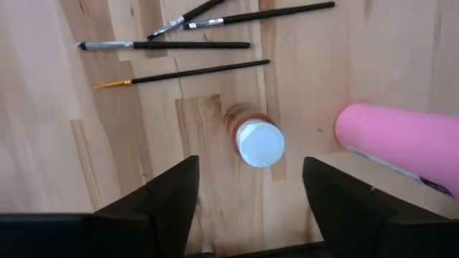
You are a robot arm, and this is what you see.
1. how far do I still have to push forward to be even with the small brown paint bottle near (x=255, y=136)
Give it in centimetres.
2.8 centimetres
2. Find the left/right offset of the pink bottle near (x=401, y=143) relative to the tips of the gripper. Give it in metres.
0.106 metres right
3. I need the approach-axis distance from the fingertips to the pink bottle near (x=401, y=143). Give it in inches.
1.9 inches
